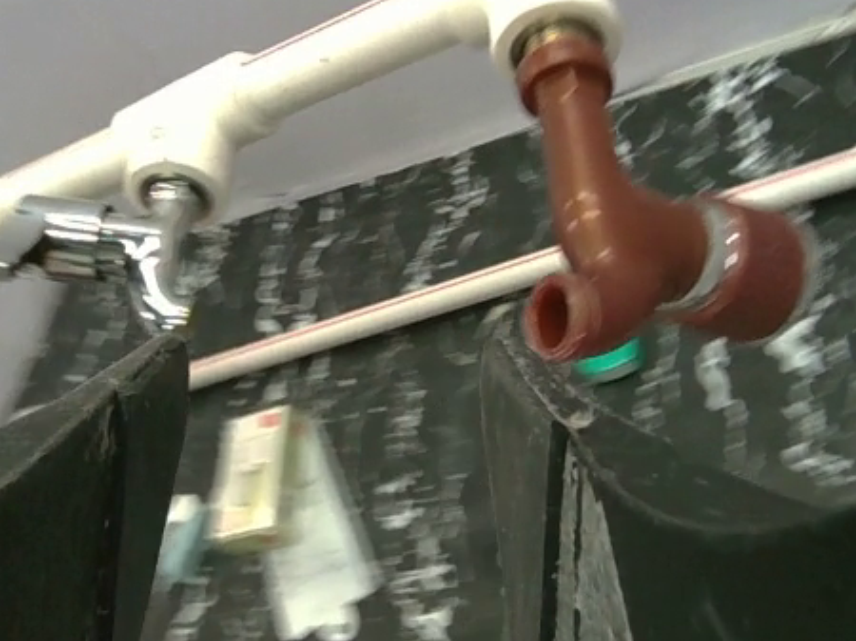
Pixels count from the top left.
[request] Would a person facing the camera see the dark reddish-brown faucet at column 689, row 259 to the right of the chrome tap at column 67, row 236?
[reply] no
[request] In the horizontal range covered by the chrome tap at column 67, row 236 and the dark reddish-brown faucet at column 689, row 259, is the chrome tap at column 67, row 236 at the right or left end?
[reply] left
